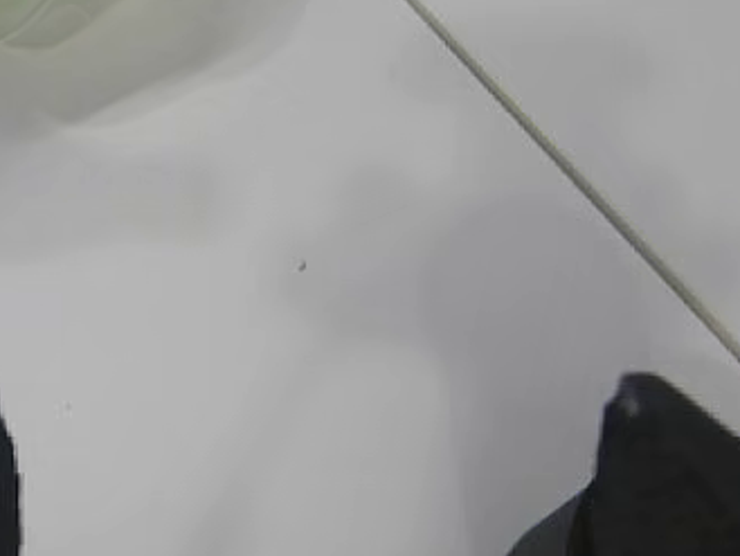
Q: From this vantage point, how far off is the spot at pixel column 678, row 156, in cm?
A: 46.9
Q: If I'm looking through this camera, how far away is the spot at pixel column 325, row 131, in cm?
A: 46.1
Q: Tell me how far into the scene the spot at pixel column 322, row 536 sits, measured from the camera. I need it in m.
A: 0.397
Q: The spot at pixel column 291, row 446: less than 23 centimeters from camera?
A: No
